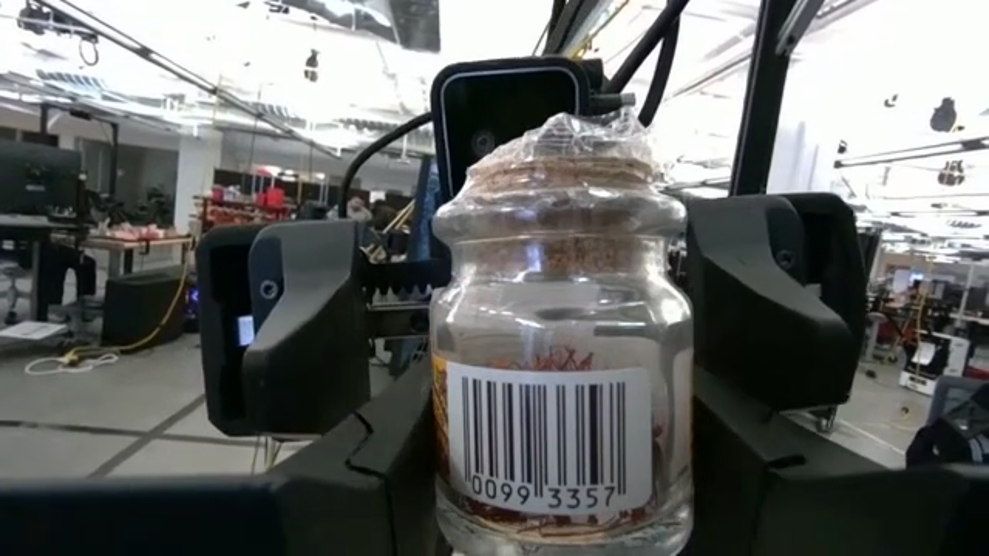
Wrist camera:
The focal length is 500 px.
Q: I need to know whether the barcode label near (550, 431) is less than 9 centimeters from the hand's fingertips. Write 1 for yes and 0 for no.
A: 1
